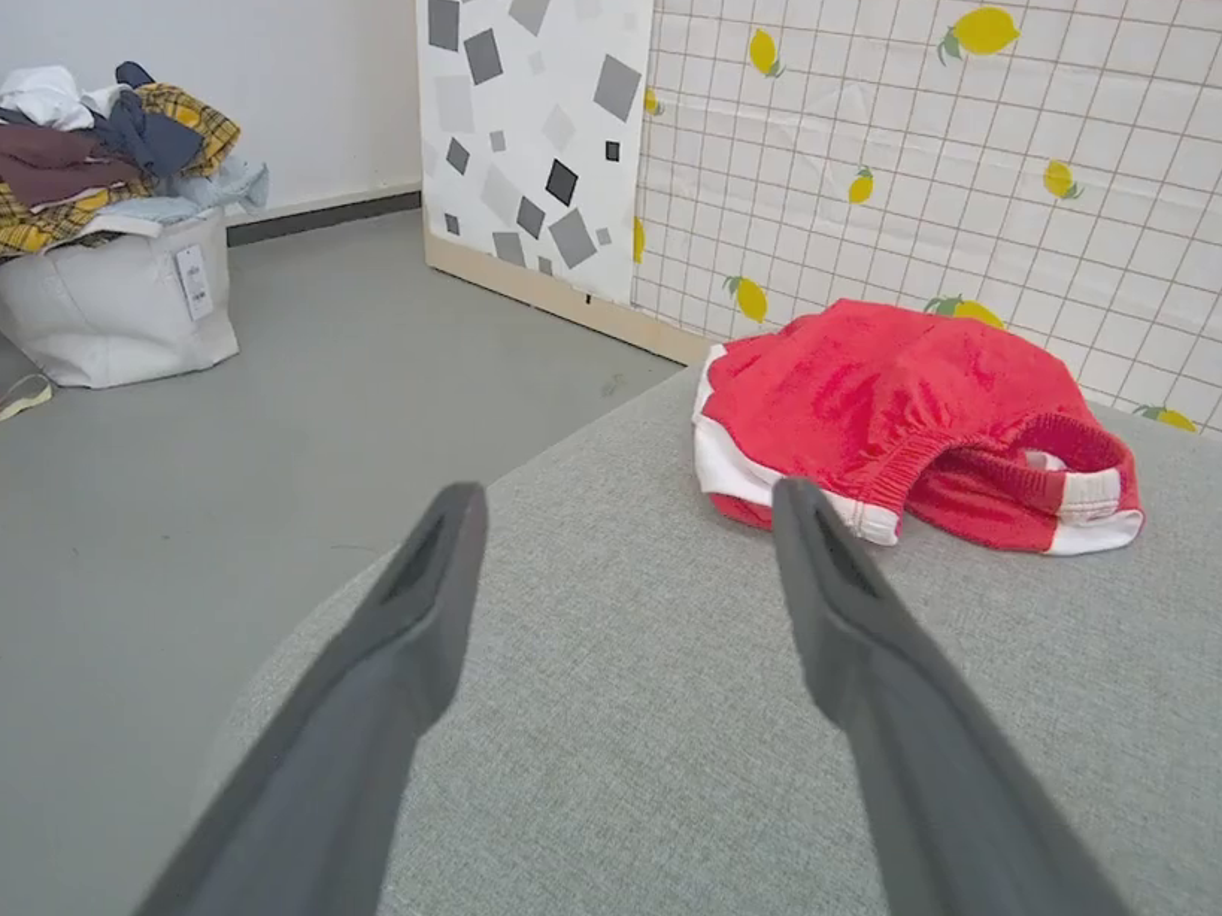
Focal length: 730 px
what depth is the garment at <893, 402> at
approx. 33.0 cm

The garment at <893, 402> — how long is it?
approx. 19.6 cm

